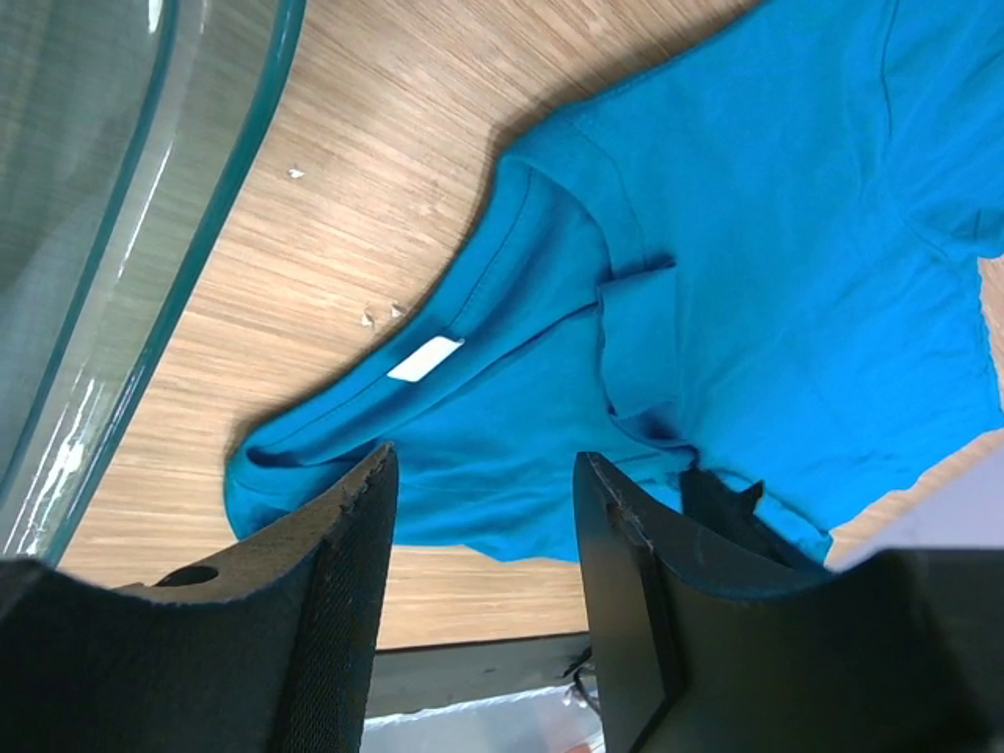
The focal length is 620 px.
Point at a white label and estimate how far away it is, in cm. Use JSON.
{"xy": [425, 358], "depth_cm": 23.5}
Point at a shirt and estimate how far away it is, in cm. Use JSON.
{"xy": [753, 267], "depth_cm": 28.2}
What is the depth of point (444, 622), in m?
0.441
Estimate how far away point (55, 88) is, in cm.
13.9
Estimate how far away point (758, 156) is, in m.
0.235
